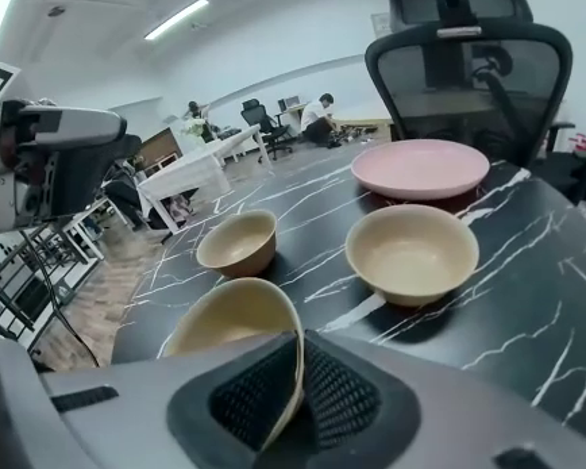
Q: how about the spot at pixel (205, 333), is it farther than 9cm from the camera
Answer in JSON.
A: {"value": true}
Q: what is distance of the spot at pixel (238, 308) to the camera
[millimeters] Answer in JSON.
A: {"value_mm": 160}
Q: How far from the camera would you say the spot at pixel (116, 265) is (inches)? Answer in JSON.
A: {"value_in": 87.9}
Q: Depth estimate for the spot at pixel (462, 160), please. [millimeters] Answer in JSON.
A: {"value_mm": 302}
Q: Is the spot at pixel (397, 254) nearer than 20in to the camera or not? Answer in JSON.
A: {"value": true}
